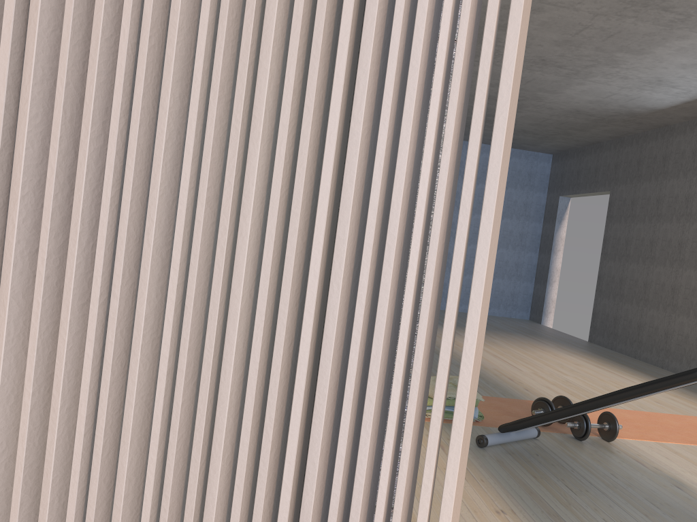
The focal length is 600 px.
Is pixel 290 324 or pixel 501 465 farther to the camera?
pixel 501 465

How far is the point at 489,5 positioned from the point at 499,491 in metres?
2.33

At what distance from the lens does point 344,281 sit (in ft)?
2.41

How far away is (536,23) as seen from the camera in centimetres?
451

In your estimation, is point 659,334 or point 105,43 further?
point 659,334

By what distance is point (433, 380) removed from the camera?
3.80 metres

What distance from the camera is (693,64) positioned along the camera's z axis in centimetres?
494

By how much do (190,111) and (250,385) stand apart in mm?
331

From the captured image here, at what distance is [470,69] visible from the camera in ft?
2.55

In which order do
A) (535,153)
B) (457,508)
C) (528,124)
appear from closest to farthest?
(457,508) < (528,124) < (535,153)

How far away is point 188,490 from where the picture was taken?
2.38 ft

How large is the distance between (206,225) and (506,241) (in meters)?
9.64

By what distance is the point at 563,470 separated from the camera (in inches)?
117

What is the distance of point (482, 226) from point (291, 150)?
0.84 feet

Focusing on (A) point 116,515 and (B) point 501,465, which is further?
(B) point 501,465

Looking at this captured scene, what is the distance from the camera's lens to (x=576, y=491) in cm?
273

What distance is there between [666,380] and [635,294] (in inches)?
206

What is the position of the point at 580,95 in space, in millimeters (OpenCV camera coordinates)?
(2409, -1723, 6274)

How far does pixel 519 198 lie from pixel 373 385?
9664 millimetres

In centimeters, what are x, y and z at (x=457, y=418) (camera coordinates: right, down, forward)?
(14, 20, 76)

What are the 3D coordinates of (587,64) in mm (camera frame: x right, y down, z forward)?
(2086, -1723, 5277)

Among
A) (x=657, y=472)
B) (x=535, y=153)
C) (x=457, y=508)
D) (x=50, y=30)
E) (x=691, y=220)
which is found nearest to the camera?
(x=50, y=30)

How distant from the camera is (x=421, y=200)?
0.74 meters
